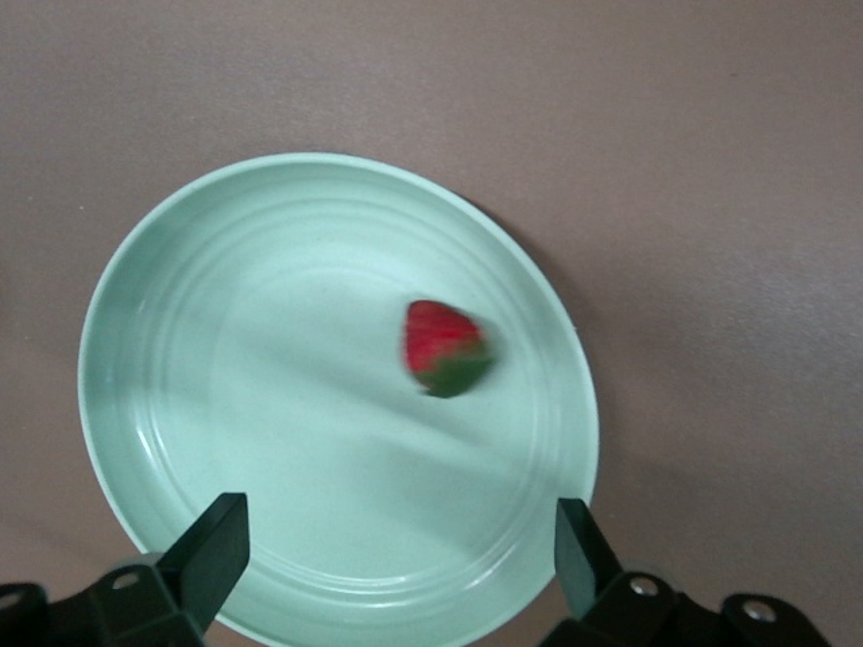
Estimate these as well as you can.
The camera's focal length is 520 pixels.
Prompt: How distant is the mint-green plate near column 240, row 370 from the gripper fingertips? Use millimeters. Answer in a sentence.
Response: The mint-green plate near column 240, row 370 is located 99 mm from the end effector's fingertips.

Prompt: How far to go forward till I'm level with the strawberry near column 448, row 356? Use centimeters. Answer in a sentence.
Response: The approach depth from the fingertips to the strawberry near column 448, row 356 is about 1 cm.

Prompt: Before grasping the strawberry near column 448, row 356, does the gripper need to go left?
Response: No.

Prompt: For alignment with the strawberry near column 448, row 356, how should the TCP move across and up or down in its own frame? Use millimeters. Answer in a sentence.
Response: In gripper coordinates, pointing the fingers straight at the strawberry near column 448, row 356 calls for a shift of 14 mm right and 53 mm up.

